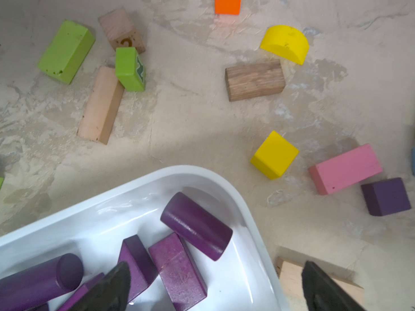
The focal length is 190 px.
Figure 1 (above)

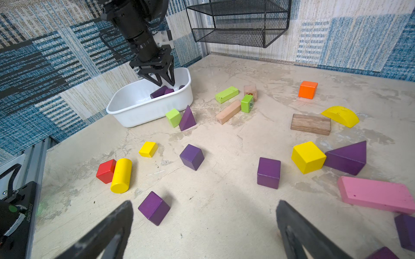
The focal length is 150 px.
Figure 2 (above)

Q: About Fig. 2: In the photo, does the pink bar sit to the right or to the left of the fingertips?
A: right
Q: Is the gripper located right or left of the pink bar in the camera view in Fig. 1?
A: left
